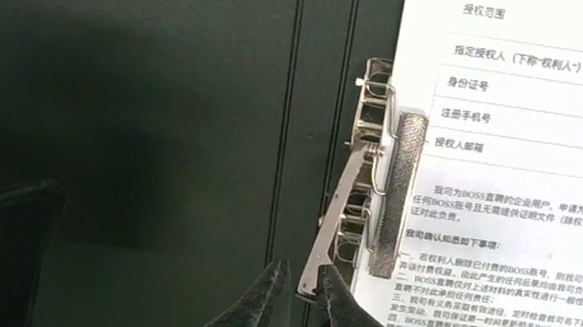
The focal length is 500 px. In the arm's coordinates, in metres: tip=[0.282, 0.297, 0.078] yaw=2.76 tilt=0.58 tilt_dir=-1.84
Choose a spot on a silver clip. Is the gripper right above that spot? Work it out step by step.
Silver clip: pixel (376, 158)
Spot straight below the gripper: (319, 218)
Gap right in the picture ~ 0.022 m
Gap up in the picture ~ 0.025 m
Picture right, in the arm's axes = (cos(yaw), sin(yaw)) = (cos(2.76), sin(2.76)) = (-0.928, 0.372)
Picture up, in the arm's axes = (-sin(yaw), cos(yaw)) = (-0.372, -0.928)
Move = gap right * picture right + gap up * picture up = 0.022 * (-0.928, 0.372) + 0.025 * (-0.372, -0.928) = (-0.030, -0.015) m
Goal = tip + move = (0.282, 0.297) + (-0.030, -0.015) = (0.252, 0.282) m
Distance to move = sqrt((-0.030)**2 + (-0.015)**2) = 0.034 m
Lined up (within 0.02 m)? 0.034 >= 0.02, so no
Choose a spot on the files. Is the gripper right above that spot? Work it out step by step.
Files: pixel (547, 132)
Spot straight below the gripper: (319, 218)
Gap right in the picture ~ 0.088 m
Gap up in the picture ~ 0.034 m
Picture right, in the arm's axes = (cos(yaw), sin(yaw)) = (cos(2.76), sin(2.76)) = (-0.928, 0.372)
Picture up, in the arm's axes = (-sin(yaw), cos(yaw)) = (-0.372, -0.928)
Move = gap right * picture right + gap up * picture up = 0.088 * (-0.928, 0.372) + 0.034 * (-0.372, -0.928) = (-0.094, 0.001) m
Goal = tip + move = (0.282, 0.297) + (-0.094, 0.001) = (0.188, 0.298) m
Distance to move = sqrt((-0.094)**2 + 0.001**2) = 0.094 m
Lined up (within 0.02 m)? 0.094 >= 0.02, so no
